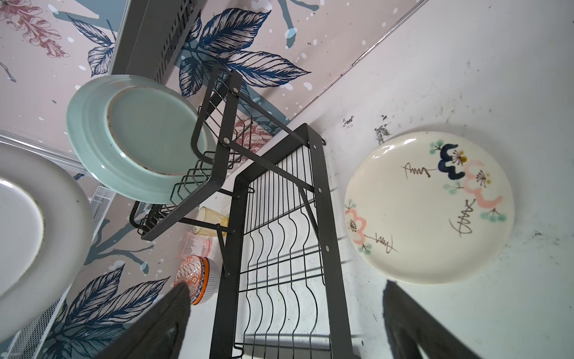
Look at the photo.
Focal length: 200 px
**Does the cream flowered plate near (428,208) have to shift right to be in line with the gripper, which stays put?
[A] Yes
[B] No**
[B] No

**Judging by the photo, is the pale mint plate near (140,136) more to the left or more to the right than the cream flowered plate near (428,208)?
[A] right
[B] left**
[B] left

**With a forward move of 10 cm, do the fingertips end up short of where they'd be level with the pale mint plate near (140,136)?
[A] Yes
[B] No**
[A] Yes

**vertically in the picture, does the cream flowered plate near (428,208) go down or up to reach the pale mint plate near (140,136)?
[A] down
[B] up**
[B] up

